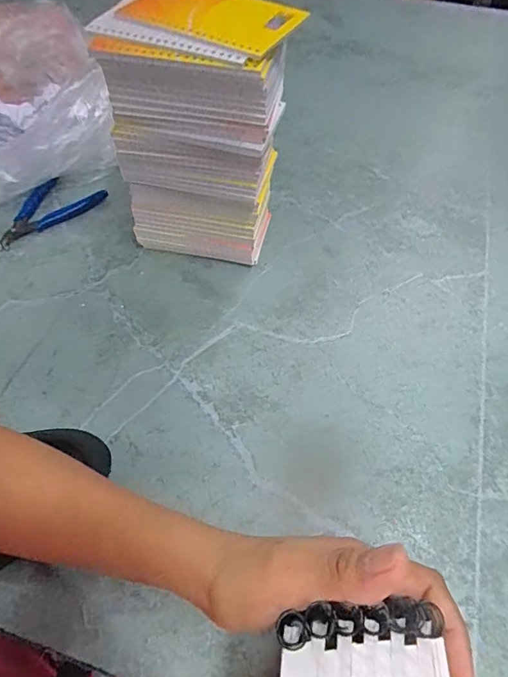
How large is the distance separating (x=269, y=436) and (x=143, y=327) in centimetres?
17.0

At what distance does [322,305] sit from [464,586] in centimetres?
26.8

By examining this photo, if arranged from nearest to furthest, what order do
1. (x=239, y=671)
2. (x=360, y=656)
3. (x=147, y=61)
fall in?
(x=360, y=656) → (x=239, y=671) → (x=147, y=61)

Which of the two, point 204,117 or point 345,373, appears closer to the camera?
point 204,117

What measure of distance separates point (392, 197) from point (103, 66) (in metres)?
0.37

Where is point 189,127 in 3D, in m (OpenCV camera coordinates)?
(-0.055, -0.182, 0.378)

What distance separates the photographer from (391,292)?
1.540 feet

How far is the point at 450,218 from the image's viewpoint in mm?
547

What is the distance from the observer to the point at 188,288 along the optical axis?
47.3cm

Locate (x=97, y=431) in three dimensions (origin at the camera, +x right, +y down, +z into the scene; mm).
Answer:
(-134, 79, 381)

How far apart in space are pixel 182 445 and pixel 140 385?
0.07 m

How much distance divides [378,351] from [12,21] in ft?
2.29

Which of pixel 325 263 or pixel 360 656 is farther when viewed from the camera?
pixel 325 263

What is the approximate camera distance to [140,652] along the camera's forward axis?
0.968 feet

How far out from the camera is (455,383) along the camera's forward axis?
40.7cm

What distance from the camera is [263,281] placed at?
1.567 ft

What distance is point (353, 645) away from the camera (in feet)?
0.62

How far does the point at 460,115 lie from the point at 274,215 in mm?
409

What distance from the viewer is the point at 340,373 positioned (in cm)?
41.5

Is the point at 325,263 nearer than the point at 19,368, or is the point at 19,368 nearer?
the point at 19,368

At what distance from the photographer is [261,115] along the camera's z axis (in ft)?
1.15

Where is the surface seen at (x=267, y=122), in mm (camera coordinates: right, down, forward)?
(11, -178, 360)

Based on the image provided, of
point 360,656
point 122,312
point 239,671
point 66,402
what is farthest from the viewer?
point 122,312
